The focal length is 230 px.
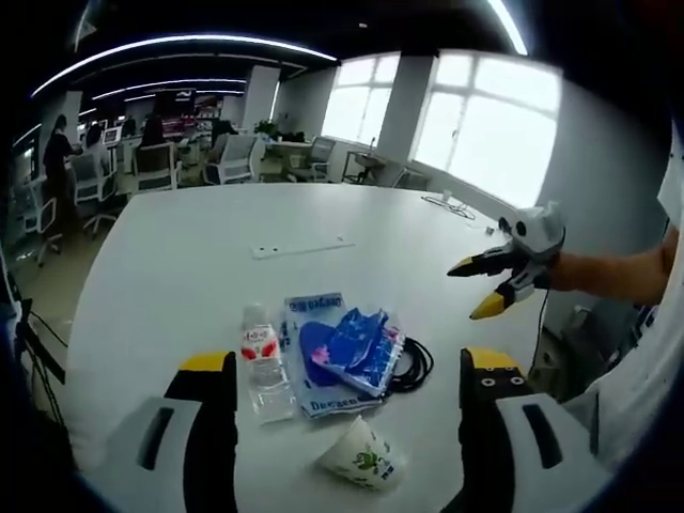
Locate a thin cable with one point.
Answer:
[449,203]

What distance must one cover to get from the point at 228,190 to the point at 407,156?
2.593 m

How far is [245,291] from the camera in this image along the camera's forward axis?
15.13 inches

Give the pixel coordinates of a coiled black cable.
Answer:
[415, 366]

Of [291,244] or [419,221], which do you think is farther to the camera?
[419,221]

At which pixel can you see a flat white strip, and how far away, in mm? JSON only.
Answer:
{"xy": [302, 248], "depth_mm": 560}

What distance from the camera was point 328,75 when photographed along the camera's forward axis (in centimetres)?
380.9

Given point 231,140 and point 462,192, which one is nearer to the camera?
point 231,140

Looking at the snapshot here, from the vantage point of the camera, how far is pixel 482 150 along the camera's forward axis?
201.6cm

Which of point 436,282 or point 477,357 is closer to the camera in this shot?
point 477,357

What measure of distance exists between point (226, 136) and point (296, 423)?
7.983ft

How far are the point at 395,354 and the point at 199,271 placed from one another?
15.82 inches

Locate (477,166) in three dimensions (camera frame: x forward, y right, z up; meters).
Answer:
(2.123, 1.466, 1.004)

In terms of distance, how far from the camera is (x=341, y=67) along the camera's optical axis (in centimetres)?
347.7

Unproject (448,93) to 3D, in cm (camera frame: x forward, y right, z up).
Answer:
(210.8, 126.6, 203.9)

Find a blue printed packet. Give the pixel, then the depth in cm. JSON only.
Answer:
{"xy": [342, 347], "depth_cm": 30.6}

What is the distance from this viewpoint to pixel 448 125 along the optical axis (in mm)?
2264

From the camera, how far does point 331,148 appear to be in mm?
2962

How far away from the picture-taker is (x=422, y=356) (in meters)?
0.340

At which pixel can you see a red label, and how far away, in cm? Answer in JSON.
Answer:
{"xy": [259, 344], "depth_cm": 24.0}

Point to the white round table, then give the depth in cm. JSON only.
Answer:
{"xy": [192, 246], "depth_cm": 45.1}

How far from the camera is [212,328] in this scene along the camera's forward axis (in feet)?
0.960

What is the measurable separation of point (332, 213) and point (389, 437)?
2.376 ft
